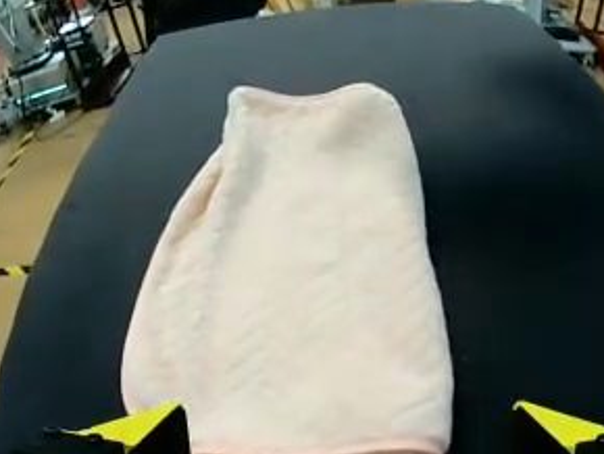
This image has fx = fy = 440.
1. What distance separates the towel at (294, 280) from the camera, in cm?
about 31.4 centimeters
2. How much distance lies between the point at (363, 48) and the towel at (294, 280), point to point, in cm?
about 40.7 centimeters
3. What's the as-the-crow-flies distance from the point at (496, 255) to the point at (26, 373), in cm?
about 39.8 centimeters
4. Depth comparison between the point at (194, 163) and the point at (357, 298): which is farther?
the point at (194, 163)
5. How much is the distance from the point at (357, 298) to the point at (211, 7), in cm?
about 175.2 centimeters
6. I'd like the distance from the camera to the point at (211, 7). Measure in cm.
about 167.7 centimeters
